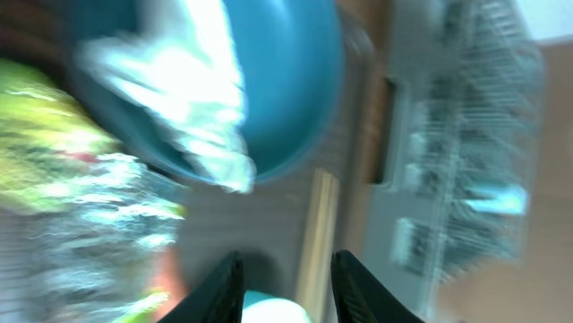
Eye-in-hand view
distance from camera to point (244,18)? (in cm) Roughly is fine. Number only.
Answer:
25
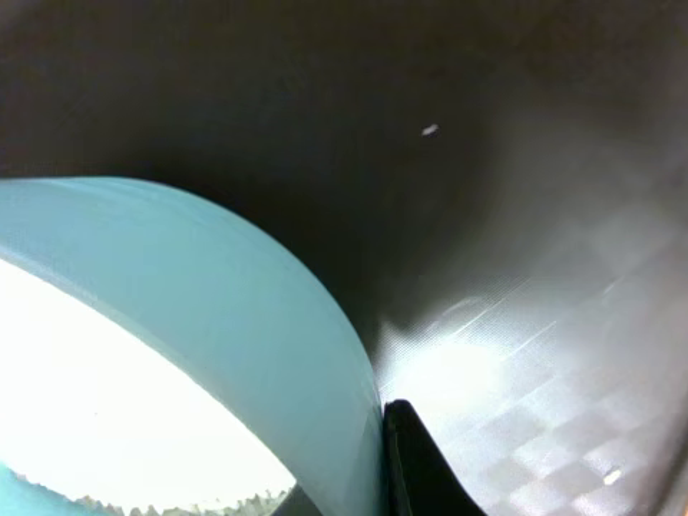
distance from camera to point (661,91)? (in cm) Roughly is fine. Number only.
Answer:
8
